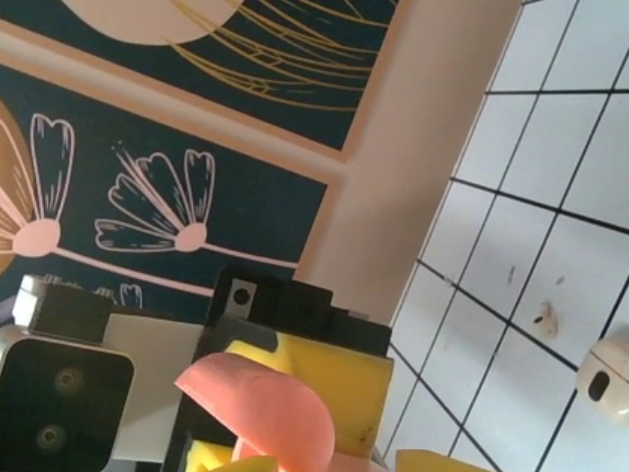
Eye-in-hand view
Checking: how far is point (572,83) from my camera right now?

51.9 centimetres.

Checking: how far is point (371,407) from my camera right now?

15.8 centimetres.

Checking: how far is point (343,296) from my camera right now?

76.3 centimetres.

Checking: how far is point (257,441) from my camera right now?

10.8 centimetres.

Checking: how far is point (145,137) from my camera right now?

67.9 centimetres.

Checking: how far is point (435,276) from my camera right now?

63.9 centimetres.

